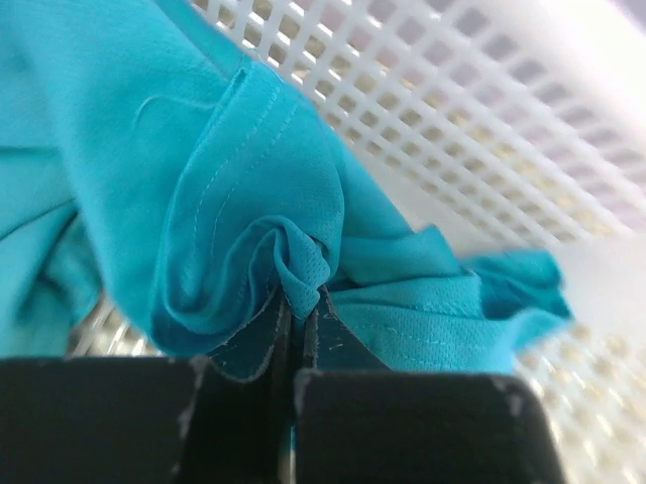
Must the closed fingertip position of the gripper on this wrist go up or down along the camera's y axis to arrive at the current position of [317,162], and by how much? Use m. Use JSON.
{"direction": "up", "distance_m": 0.046}

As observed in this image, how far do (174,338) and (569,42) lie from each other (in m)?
0.15

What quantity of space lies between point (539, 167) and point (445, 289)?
2.11 inches

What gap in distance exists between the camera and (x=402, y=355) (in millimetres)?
142

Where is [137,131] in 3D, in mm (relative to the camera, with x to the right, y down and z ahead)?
(-62, -38, 132)

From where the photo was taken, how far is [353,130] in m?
0.17

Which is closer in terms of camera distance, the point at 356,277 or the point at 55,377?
the point at 55,377

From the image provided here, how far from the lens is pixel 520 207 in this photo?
160mm

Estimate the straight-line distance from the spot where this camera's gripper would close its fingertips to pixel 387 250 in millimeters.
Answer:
35

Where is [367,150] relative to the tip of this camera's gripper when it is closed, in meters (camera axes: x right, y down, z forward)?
(0.026, -0.059, 0.024)

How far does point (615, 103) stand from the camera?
102 millimetres

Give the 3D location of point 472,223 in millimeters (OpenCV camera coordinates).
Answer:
(72, -10, 188)

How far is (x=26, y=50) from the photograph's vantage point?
129 millimetres

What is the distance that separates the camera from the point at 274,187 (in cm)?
13.5

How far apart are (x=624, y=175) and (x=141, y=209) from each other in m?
0.16

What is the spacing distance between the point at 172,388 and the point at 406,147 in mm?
147

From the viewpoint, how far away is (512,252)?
0.18 meters

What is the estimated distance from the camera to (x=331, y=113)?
162 mm

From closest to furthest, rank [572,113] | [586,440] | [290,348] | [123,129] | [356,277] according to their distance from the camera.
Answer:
[290,348] < [572,113] < [123,129] < [356,277] < [586,440]

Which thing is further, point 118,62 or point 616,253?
point 616,253

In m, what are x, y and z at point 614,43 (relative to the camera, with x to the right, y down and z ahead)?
(0.069, -0.048, 0.093)

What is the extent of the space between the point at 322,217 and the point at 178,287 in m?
0.06

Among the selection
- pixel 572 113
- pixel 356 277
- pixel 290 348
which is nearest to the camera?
pixel 290 348

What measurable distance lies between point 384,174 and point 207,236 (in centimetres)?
8.8

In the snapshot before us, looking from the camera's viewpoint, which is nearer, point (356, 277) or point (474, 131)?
point (474, 131)

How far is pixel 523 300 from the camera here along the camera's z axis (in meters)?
0.17

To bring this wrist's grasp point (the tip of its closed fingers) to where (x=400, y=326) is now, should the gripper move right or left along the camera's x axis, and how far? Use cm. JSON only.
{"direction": "right", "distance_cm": 3.5}
